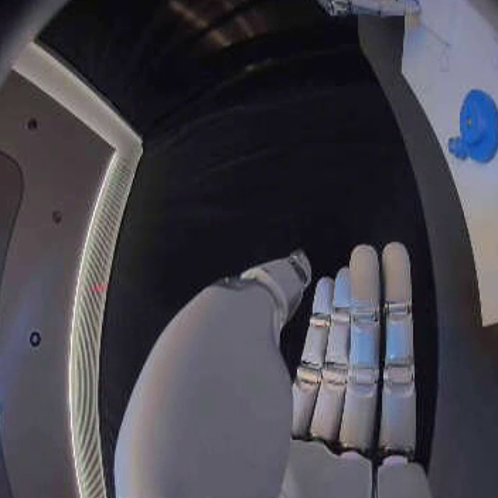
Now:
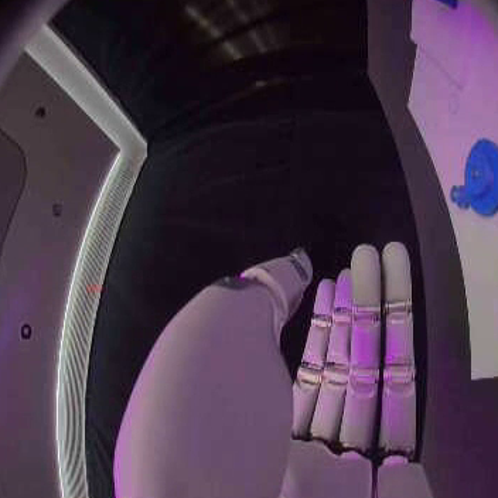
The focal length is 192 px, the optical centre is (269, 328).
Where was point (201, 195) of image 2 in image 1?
[200, 183]
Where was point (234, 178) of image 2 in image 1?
[232, 163]
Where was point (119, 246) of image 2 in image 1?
[122, 245]
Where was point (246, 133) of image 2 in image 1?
[241, 117]
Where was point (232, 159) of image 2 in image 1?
[229, 144]
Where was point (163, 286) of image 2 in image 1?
[168, 277]
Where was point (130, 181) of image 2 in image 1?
[128, 179]
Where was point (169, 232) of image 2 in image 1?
[170, 224]
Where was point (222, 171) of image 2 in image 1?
[220, 157]
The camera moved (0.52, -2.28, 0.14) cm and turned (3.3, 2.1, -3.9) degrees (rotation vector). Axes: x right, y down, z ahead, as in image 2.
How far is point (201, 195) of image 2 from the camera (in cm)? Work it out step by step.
In image 1: (200, 183)
Lens distortion: too large to triangulate
Depth by eye ≈ 86.1 cm
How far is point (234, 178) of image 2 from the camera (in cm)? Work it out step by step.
In image 1: (232, 163)
Lens distortion: too large to triangulate
Depth by eye ≈ 80.0 cm
